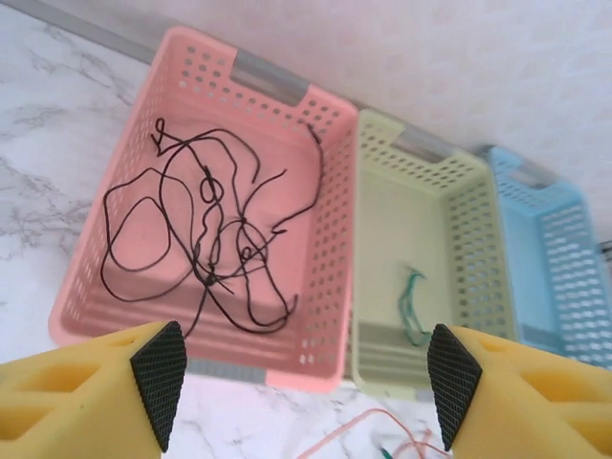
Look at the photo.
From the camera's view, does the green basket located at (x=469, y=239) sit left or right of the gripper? Right.
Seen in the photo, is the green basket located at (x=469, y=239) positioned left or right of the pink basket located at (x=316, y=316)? Right.
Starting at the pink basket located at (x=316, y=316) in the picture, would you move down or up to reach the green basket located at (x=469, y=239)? Up.
